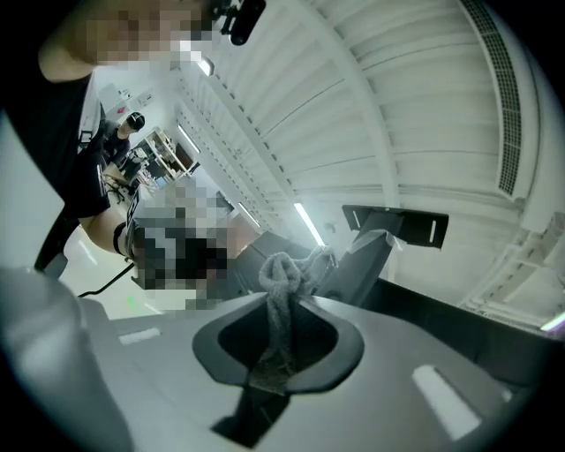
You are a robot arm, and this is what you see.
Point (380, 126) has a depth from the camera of 75.1 centimetres.
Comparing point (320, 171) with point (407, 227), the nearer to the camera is point (407, 227).
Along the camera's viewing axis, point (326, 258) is 10.6 centimetres out.
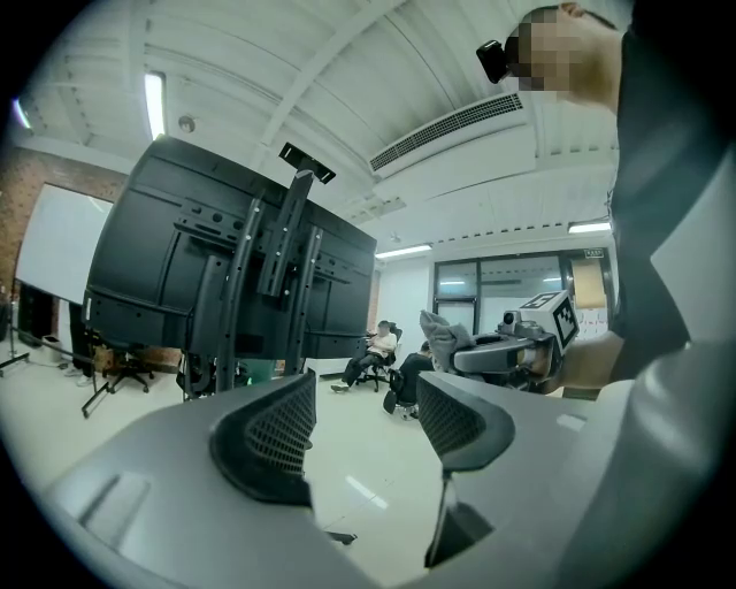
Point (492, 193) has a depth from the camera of 186.4 centimetres.
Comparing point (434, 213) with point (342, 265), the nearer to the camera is point (342, 265).
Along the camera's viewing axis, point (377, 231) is 334.7 centimetres out.
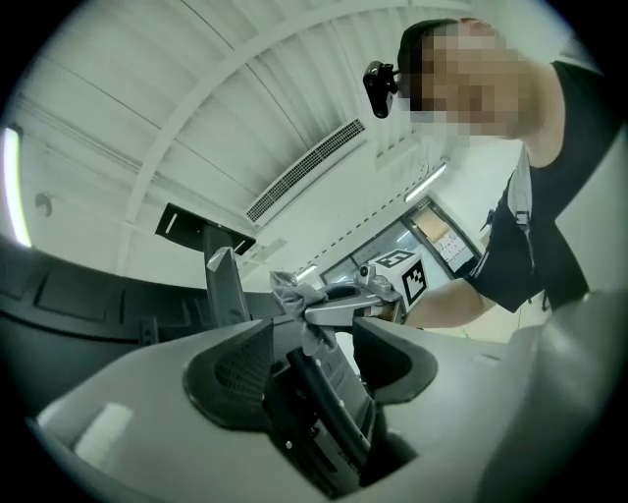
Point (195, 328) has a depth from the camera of 22.8 centimetres.
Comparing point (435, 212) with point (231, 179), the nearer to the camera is point (231, 179).
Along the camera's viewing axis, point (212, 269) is 24.6 centimetres out.
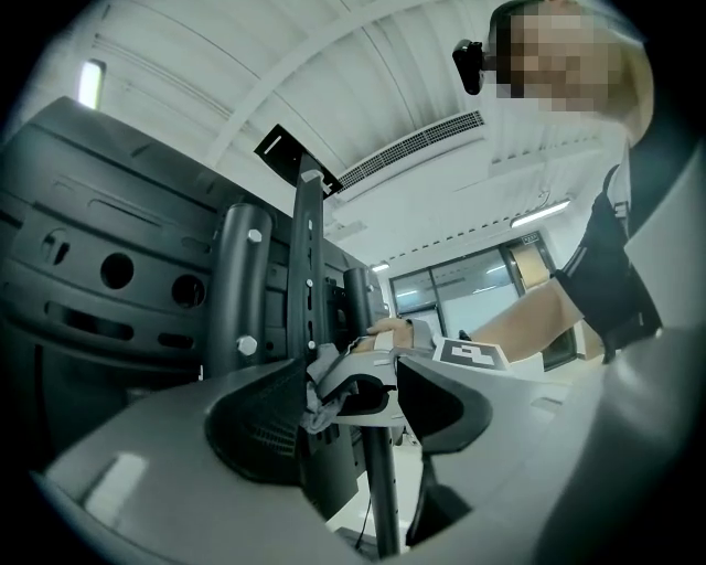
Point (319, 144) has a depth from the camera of 121.2 centimetres.
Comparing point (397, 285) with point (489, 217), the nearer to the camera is point (489, 217).
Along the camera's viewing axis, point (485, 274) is 303.2 centimetres out.
